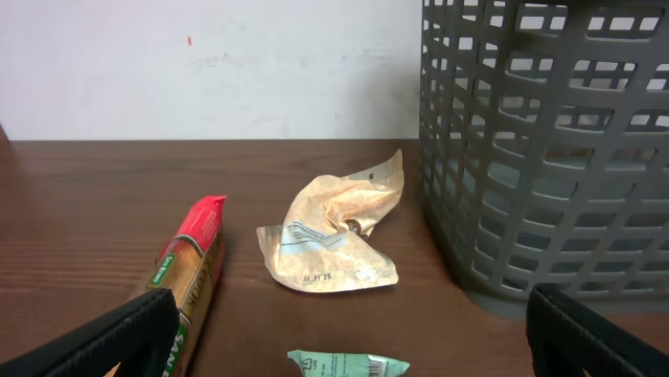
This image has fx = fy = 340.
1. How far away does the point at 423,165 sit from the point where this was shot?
396 millimeters
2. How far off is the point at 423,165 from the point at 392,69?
243 millimeters
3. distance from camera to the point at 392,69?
567 millimeters
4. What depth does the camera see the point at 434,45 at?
314 millimeters
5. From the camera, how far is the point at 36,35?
536 millimeters
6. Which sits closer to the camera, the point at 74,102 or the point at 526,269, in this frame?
The point at 526,269
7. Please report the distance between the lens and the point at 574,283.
255 millimeters
